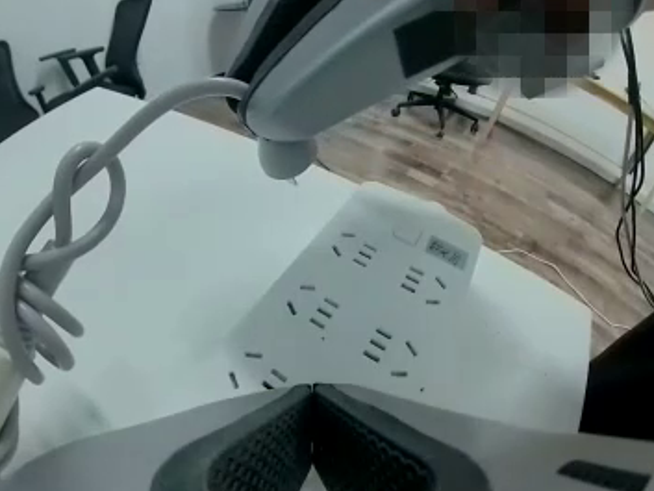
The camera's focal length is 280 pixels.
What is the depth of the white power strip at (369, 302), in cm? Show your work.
Actual size ≈ 9.6 cm
Endpoints: (275, 280), (463, 324)
Apparent size = √((463 − 275)² + (324 − 280)²) = 193 px
Depth = focal length × actual size ÷ apparent size = 280 × 9.6 ÷ 193 = 13.9 cm
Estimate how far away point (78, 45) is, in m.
1.332
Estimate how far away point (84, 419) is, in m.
0.115
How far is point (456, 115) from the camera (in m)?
2.116
